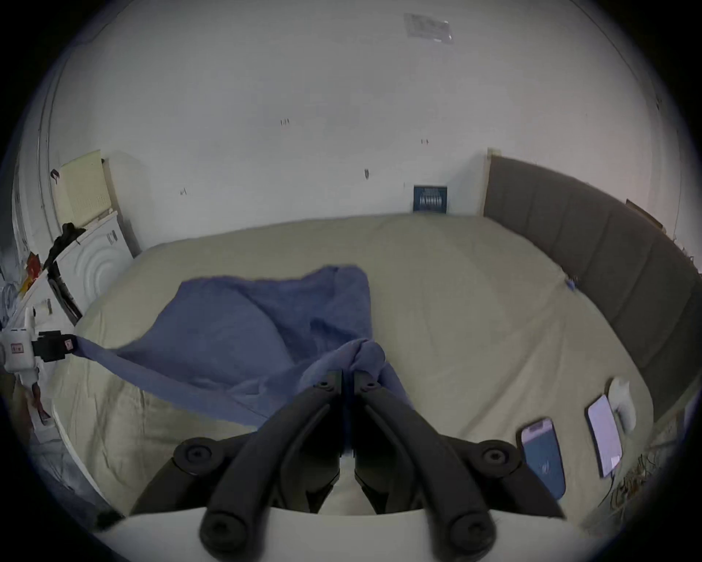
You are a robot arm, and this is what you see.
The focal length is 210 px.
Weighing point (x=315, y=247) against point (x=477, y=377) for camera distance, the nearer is point (x=477, y=377).
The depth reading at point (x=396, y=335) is 34.6 centimeters.
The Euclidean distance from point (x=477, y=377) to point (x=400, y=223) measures 62.1 centimeters.
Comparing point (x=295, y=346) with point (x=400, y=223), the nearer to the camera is point (x=295, y=346).
